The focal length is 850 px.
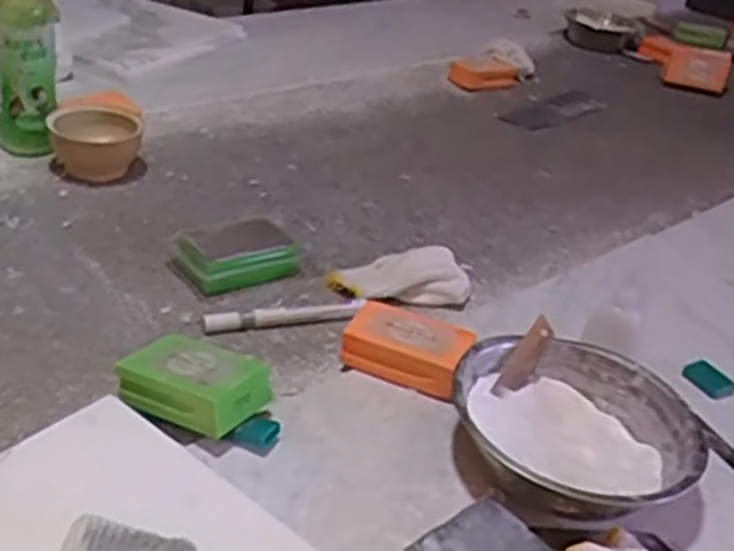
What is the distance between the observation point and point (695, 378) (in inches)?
27.82

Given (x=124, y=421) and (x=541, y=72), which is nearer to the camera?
(x=124, y=421)

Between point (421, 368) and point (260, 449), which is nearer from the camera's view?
point (260, 449)

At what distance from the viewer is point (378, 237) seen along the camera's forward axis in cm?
85.8

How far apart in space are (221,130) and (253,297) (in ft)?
1.256

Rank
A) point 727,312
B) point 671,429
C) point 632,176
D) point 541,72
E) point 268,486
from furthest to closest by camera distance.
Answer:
1. point 541,72
2. point 632,176
3. point 727,312
4. point 671,429
5. point 268,486

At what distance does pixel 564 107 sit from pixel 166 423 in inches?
35.70

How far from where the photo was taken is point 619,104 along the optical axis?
131.3 cm

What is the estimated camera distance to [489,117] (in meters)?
1.234

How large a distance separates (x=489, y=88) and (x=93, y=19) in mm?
607

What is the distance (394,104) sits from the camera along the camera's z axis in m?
1.204

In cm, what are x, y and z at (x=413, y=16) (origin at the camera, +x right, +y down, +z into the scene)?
(8.5, -48.0, 158.5)

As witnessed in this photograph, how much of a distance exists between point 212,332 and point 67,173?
312 mm

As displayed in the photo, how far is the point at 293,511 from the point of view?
52.1 centimetres

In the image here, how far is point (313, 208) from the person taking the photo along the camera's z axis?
0.891m

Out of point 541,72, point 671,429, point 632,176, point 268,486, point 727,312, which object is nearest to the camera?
point 268,486

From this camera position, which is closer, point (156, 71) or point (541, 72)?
point (156, 71)

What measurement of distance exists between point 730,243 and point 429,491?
1.865 ft

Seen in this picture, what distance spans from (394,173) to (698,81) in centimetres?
75.6

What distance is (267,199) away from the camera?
90.7 centimetres

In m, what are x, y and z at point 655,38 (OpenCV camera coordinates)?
(0.557, -0.460, 1.679)

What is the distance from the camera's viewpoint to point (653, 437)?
0.601 metres

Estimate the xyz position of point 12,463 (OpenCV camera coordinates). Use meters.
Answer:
(-0.216, 0.115, 0.508)
